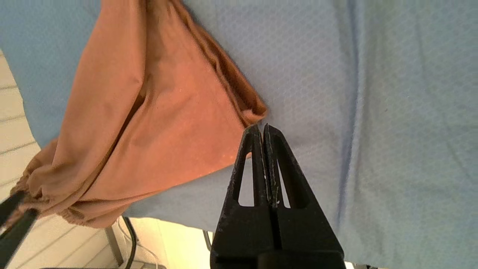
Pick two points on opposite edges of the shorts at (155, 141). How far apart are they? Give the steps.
Physical span ≈ 22.3 cm
Opposite edges: (69, 100), (216, 170)
Span in pixels = √((216 − 69)² + (170 − 100)²) = 163 px
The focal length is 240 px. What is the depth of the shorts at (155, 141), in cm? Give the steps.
Distance from the camera = focal length × physical span ÷ span in pixels = 240 × 22.3 ÷ 163 = 32.8 cm
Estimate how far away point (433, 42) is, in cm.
21.4
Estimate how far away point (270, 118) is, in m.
0.294
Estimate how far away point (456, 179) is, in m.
0.249
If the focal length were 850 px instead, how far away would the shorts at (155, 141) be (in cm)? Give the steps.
Distance from the camera = focal length × physical span ÷ span in pixels = 850 × 22.3 ÷ 163 = 116.3 cm
